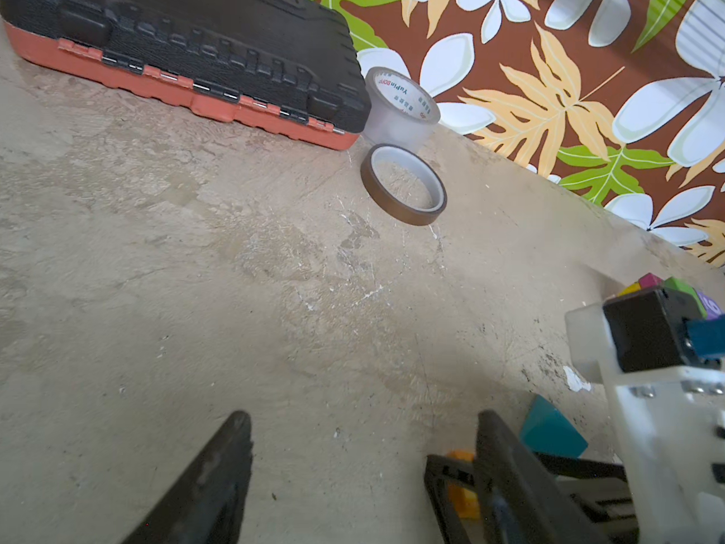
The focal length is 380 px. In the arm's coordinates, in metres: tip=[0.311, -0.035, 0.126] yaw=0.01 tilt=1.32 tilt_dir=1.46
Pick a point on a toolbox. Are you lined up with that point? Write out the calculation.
Toolbox: pixel (122, 13)
Spot straight below the gripper: (243, 533)
Error right in the image: about -0.157 m
Error up in the image: about 0.243 m
Image right, in the arm's axes = (cos(yaw), sin(yaw)) = (cos(0.01), sin(0.01)) = (1.000, 0.010)
Image up, in the arm's axes = (-sin(yaw), cos(yaw)) = (-0.010, 1.000)
Move = error right * image right + error up * image up = -0.157 * (1.000, 0.010) + 0.243 * (-0.010, 1.000) = (-0.159, 0.241) m
Target = tip + move = (0.311, -0.035) + (-0.159, 0.241) = (0.152, 0.206) m
Distance to move = sqrt((-0.159)^2 + 0.241^2) = 0.289 m
Lined up (within 0.02 m)? 0.289 >= 0.02, so no
